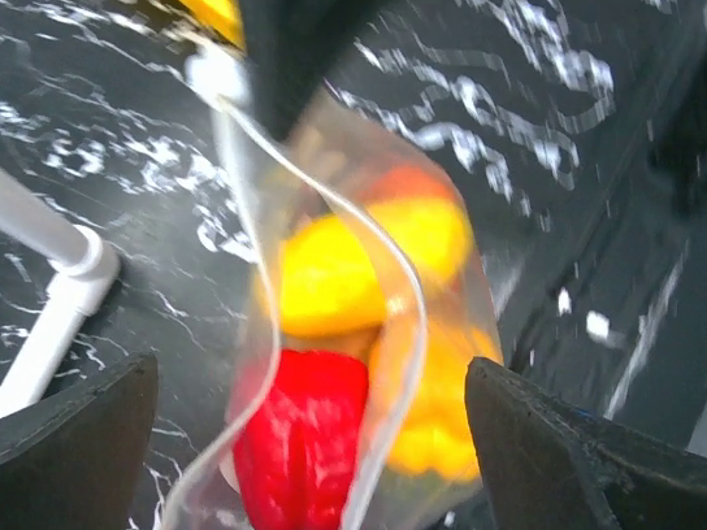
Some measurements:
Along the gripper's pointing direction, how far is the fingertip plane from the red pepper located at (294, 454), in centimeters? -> Approximately 2.3 cm.
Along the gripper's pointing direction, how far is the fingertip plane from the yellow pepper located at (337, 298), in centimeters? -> Approximately 9.7 cm.
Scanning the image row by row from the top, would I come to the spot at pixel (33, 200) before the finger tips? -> Yes.
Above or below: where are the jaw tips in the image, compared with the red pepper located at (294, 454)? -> The jaw tips appear above the red pepper located at (294, 454) in the image.
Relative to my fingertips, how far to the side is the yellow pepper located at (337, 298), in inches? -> 0.5 in to the right to line up with the yellow pepper located at (337, 298).
